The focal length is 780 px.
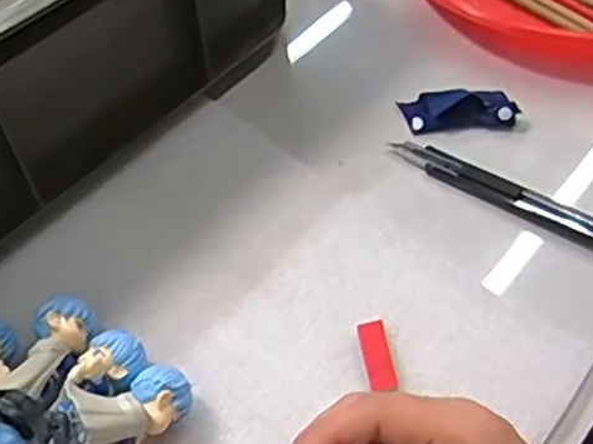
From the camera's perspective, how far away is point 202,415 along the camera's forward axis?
1.162 ft

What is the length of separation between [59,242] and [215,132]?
0.11 metres

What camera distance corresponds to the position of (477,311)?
14.97 inches

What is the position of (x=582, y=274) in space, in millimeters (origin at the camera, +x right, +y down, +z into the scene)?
(148, 27, 395)

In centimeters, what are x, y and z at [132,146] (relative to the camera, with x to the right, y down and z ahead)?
(-9.3, -4.3, 45.2)

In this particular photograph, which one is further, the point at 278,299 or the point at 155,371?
the point at 278,299

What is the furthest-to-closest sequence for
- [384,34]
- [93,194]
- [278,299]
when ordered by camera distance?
[384,34] > [93,194] > [278,299]

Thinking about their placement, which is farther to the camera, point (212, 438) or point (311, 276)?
point (311, 276)

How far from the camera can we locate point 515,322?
377 millimetres

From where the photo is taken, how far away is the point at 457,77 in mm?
479

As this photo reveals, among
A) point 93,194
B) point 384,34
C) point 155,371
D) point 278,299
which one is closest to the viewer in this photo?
point 155,371

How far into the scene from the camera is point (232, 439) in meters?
0.35

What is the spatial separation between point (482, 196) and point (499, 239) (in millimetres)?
28

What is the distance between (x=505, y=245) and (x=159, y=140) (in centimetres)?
20.4

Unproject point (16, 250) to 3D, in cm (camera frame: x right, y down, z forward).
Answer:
(-14.5, 1.5, 41.4)

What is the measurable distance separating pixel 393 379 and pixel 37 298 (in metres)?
0.18

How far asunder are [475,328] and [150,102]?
218 mm

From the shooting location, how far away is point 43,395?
13.48 inches

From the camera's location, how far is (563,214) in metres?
0.41

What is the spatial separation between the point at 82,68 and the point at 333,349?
0.628ft

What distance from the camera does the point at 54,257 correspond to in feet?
1.34

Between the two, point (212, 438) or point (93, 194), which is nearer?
point (212, 438)

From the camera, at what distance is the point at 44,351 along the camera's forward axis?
34.8 cm
